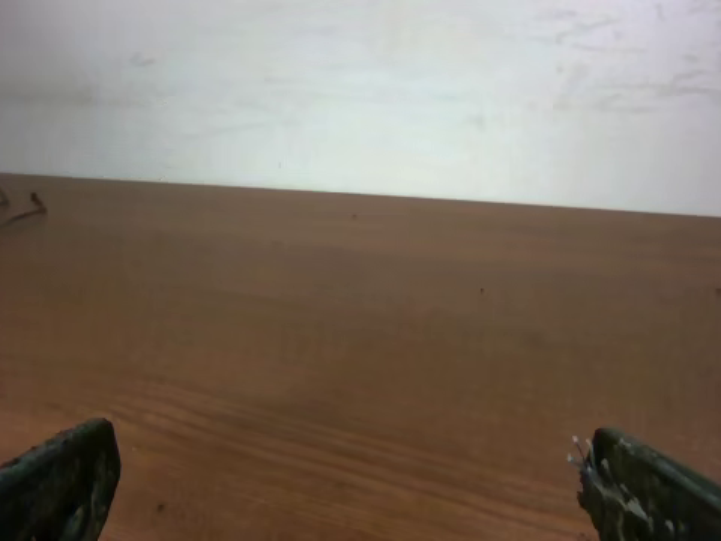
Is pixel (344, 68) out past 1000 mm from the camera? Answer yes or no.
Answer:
No
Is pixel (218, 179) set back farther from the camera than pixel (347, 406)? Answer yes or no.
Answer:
Yes
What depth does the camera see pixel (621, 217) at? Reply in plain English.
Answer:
I'd say 548 mm.
